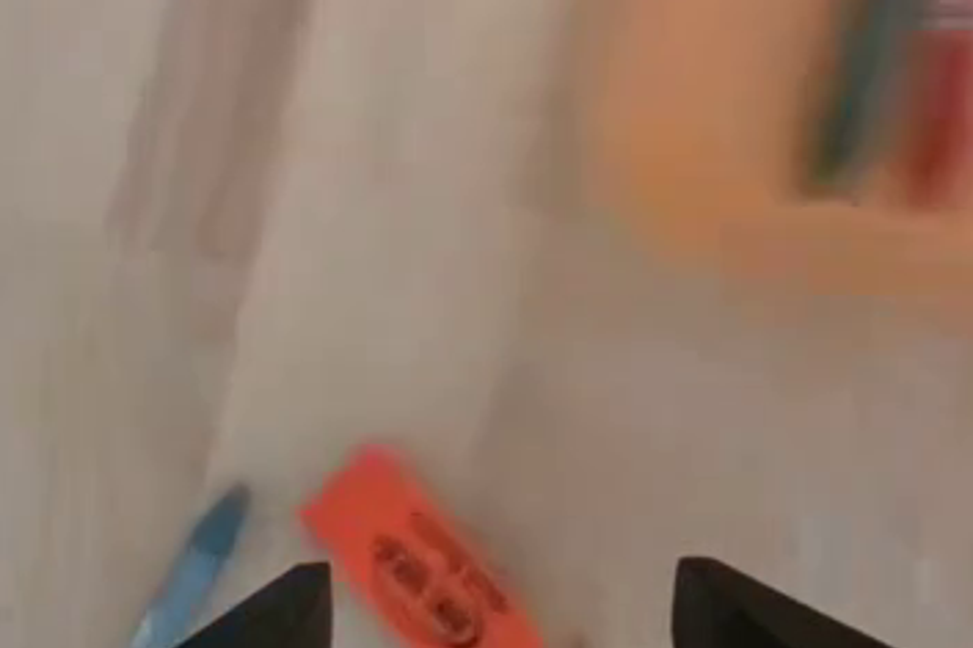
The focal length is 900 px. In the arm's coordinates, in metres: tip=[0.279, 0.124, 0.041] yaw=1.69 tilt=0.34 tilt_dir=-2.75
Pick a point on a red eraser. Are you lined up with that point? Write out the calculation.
Red eraser: at (417, 577)
Spot straight below the gripper: (501, 538)
Offset right in the image: about -0.015 m
Offset up in the image: about -0.007 m
Image right, in the arm's axes = (cos(yaw), sin(yaw)) = (cos(1.69), sin(1.69)) = (-0.119, 0.993)
Image up, in the arm's axes = (-sin(yaw), cos(yaw)) = (-0.993, -0.119)
Move = offset right * image right + offset up * image up = -0.015 * (-0.119, 0.993) + (-0.007) * (-0.993, -0.119) = (0.009, -0.014) m
New position = tip + move = (0.279, 0.124) + (0.009, -0.014) = (0.288, 0.110) m
Length of the move = sqrt(0.009^2 + (-0.014)^2) = 0.017 m
Lined up (within 0.02 m)? 0.017 < 0.02, so yes
